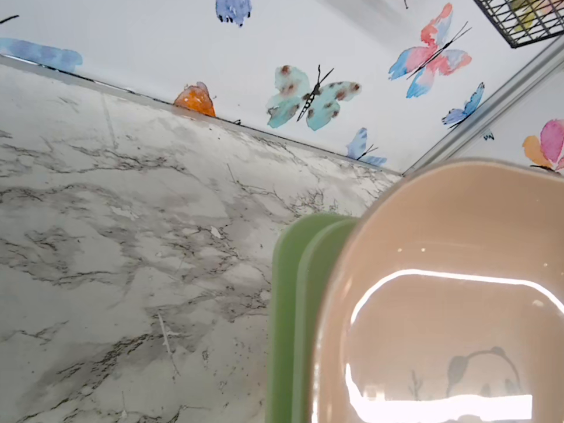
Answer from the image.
What's the camera depth reading for the point at (x=442, y=416), in cm?
=> 13.1
In terms of depth, which comes first from the camera: the point at (x=546, y=77) or the point at (x=184, y=366)?
=> point at (x=184, y=366)
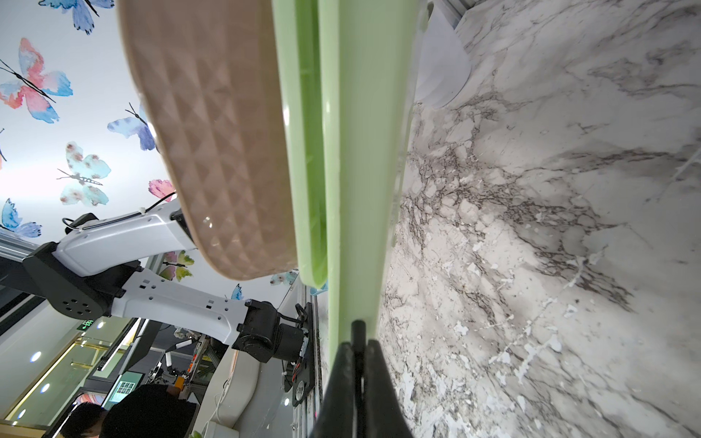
What's the camera depth reading for the point at (x=424, y=406), in cm?
=> 24.9
In terms of depth, which comes first from the camera: the point at (x=405, y=400) or the point at (x=630, y=360)?
=> point at (x=630, y=360)
